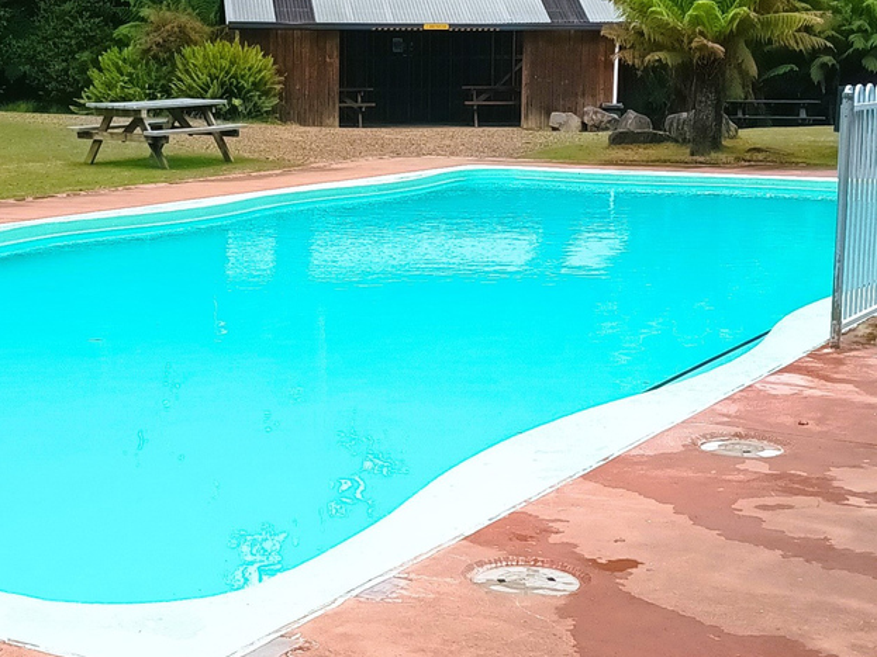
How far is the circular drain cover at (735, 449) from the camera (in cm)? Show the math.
Opposite edges: (698, 445), (784, 450)
True size: about 29.3 cm
Apparent size = sqrt((784 - 698)^2 + (450 - 445)^2) = 86 px
Focal length: about 1350 px
Depth = focal length * true size / apparent size = 1350 * 29.3 / 86 = 459.9 cm
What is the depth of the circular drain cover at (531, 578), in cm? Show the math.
Opposite edges: (469, 576), (580, 583)
True size: about 27.9 cm
Apparent size = sqrt((580 - 469)^2 + (583 - 576)^2) = 111 px
Depth = focal length * true size / apparent size = 1350 * 27.9 / 111 = 339.3 cm
